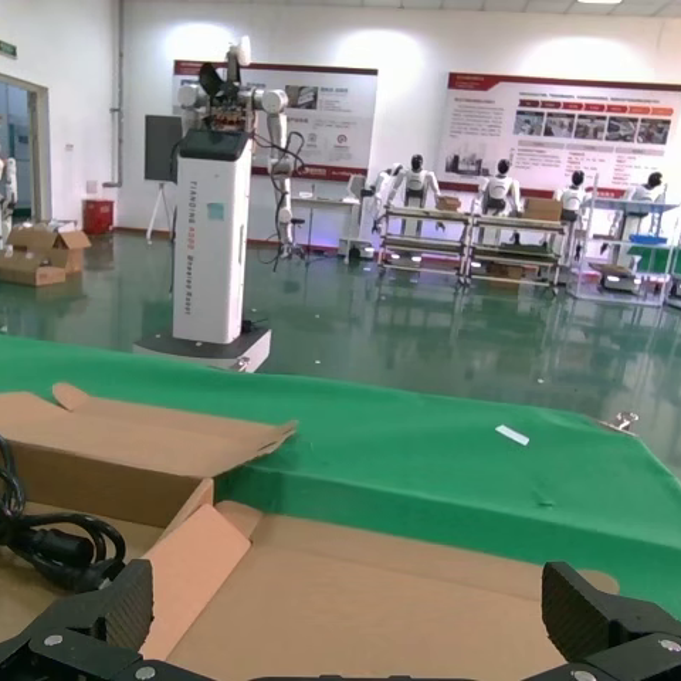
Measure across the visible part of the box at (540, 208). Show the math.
Physical size ≈ 36.5 cm
Edges: (523, 207), (561, 211)
Size in pixels = √((561 - 523)² + (211 - 207)²) = 38 px
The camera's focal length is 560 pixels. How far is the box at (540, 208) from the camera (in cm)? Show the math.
Distance from the camera = focal length · physical size / size in pixels = 560 · 36.5 / 38 = 537.9 cm
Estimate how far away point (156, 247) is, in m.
6.635
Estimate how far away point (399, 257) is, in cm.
623.2
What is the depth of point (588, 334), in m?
4.311
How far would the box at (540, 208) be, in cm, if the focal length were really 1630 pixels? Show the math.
Distance from the camera = focal length · physical size / size in pixels = 1630 · 36.5 / 38 = 1565.7 cm
